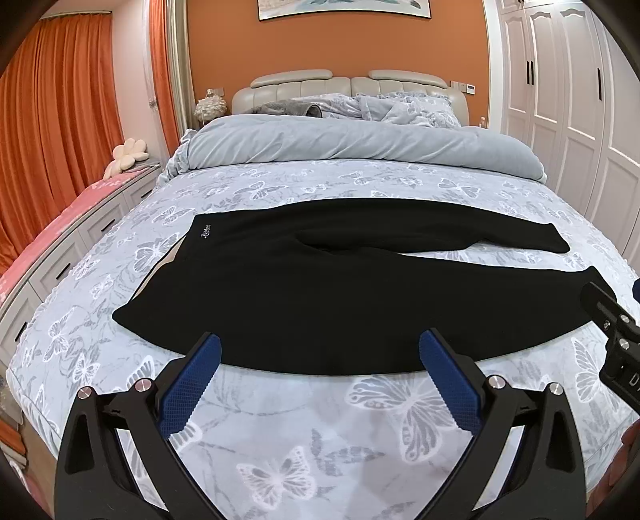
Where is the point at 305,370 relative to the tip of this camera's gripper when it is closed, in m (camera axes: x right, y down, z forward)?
(-0.014, 0.082, 0.113)

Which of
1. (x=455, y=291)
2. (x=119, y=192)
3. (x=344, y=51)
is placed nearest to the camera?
(x=455, y=291)

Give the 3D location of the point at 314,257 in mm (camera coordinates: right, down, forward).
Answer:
(-6, -5, 367)

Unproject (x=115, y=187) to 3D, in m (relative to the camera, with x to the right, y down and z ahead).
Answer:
(-1.433, -0.517, 1.242)

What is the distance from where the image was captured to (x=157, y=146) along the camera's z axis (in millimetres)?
1582

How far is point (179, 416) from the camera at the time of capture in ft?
0.21

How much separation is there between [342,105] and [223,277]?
1.27 m

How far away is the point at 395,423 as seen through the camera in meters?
0.19

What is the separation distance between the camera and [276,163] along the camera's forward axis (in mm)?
930

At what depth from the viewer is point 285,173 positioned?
80.6 centimetres

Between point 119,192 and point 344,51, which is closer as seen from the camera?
point 119,192

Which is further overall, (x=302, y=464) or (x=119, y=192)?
(x=119, y=192)

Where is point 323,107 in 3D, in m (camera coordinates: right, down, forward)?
(0.029, -0.874, 1.218)

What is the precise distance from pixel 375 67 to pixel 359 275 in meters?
1.96

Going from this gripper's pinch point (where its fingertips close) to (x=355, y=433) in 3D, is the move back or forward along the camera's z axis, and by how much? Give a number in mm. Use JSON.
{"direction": "forward", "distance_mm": 58}

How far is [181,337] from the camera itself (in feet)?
0.90

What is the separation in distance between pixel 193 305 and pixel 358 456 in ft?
0.93

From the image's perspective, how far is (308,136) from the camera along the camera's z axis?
90.1cm

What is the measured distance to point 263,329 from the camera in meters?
0.28

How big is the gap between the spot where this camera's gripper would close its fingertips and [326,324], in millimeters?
158

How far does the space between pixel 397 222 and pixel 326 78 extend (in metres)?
1.66

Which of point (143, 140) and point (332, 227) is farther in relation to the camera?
point (143, 140)

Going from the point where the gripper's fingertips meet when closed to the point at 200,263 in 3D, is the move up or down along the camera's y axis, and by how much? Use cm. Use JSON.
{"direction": "up", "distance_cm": 3.0}

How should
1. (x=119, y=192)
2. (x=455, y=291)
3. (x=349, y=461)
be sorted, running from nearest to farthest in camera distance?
(x=349, y=461), (x=455, y=291), (x=119, y=192)

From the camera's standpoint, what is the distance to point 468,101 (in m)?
1.54

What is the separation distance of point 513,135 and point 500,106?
0.32 metres

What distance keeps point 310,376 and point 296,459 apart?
94mm
